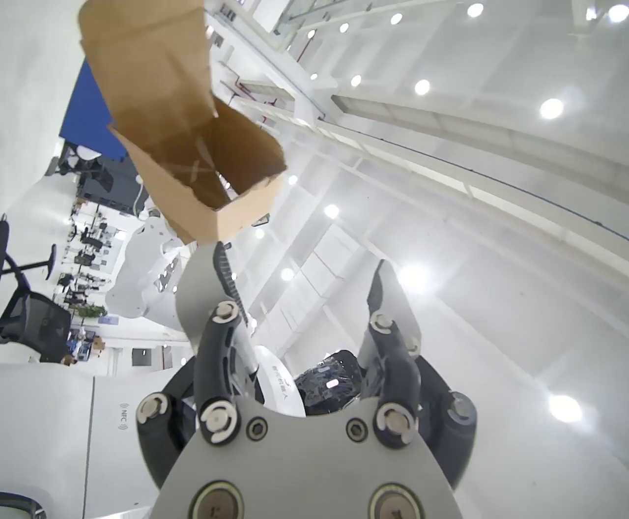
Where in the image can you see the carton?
(183, 128)

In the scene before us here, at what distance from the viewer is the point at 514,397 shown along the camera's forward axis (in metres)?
3.591

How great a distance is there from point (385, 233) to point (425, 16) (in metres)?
4.256

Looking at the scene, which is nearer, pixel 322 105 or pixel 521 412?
pixel 521 412

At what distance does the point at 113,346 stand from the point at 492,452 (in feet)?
33.023

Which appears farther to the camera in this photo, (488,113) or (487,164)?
(487,164)

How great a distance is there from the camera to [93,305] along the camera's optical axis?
21.042 feet

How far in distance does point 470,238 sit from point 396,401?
5.596 metres

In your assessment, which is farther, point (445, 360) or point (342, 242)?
point (342, 242)

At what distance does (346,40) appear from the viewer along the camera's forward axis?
5.553m

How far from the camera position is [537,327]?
3684 millimetres

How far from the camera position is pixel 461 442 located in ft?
0.205

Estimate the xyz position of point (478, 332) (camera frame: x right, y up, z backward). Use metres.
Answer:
(3.102, -1.201, -4.109)

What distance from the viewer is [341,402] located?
651 millimetres

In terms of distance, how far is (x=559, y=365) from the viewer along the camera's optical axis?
3.396 m

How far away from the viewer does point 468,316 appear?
4294 millimetres

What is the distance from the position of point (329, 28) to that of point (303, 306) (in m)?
7.375

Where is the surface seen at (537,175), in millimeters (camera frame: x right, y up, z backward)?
(3922, 1528, -3723)
